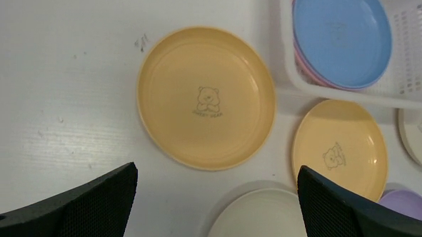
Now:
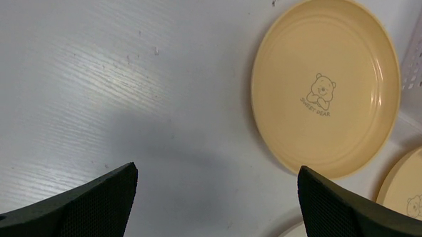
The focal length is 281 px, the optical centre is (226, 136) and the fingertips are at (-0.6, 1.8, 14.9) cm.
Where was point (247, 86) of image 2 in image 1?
[142, 117]
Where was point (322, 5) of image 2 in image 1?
[180, 37]
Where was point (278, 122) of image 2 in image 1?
[179, 135]
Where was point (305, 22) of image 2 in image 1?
[173, 53]
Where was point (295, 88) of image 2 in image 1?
[184, 104]
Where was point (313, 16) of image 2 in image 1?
[177, 46]
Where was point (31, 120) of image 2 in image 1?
out of view
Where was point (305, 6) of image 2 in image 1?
[167, 42]
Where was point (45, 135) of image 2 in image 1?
out of view
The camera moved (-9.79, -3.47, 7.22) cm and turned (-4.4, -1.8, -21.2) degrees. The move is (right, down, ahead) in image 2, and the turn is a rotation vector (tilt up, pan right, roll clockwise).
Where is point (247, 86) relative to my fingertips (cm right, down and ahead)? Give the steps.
In image 1: (142, 117)
Lens distortion: small
Corrected for the turn = (142, 117) rotated by (4.4, 1.8, 21.2) degrees = (167, 68)
Parallax in x = 167 - 247 = -80 px
Pixels from centre = 167 - 226 = -59 px
Depth = (focal length * move right - pixels from centre * move ahead) / parallax = (281 * (-9.79) - (-59) * 7.22) / (-80) = (-2750.99 - (-425.98)) / (-80) = -2325.01 / (-80) = 29.1 cm
Right of the camera = (x - centre x) * depth / focal length = (247 - 226) * 29.1 / 281 = 2.2 cm
Down from the camera = (y - centre y) * depth / focal length = (86 - 136) * 29.1 / 281 = -5.2 cm
From the fingertips = (right, down, depth) - fingertips = (2.2, -5.2, 29.1) - (-0.6, 1.8, 14.9) = (2.8, -7.0, 14.2) cm
Would the fingertips close on that exact spot? no
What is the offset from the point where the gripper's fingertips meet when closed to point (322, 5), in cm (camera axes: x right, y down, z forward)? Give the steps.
In image 1: (180, 37)
Lens distortion: small
Corrected for the turn = (180, 37) rotated by (4.4, 1.8, 21.2) degrees = (231, 4)
Parallax in x = 231 - 322 = -91 px
Pixels from centre = 231 - 226 = 5 px
Depth = (focal length * move right - pixels from centre * move ahead) / parallax = (281 * (-9.79) - 5 * 7.22) / (-91) = (-2750.99 - 36.1) / (-91) = -2787.09 / (-91) = 30.6 cm
Right of the camera: about 10.6 cm
Down from the camera: about -14.5 cm
From the fingertips = (right, down, depth) - fingertips = (10.6, -14.5, 30.6) - (-0.6, 1.8, 14.9) = (11.2, -16.3, 15.7) cm
Would the fingertips close on that exact spot? no
